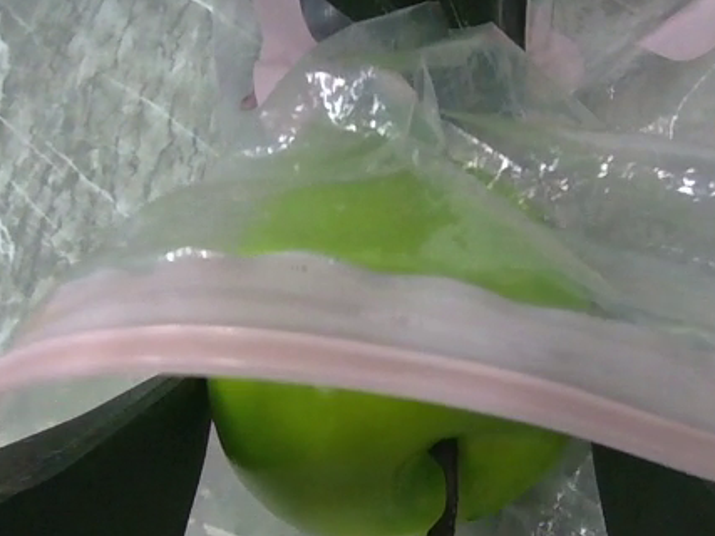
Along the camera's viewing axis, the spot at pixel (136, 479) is 11.4 centimeters out.
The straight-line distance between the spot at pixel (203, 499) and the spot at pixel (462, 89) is 13.7 centimeters.
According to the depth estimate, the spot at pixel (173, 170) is 24.9 centimeters from the camera.
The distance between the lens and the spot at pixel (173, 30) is 27.4 centimeters.
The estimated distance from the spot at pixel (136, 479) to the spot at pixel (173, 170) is 15.2 centimeters.
